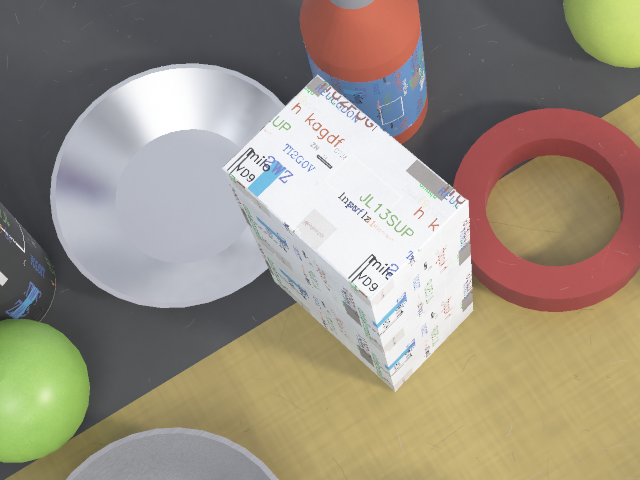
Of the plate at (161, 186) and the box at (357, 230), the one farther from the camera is the plate.
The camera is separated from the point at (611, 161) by 765 millimeters.
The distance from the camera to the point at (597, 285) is 742 millimeters.
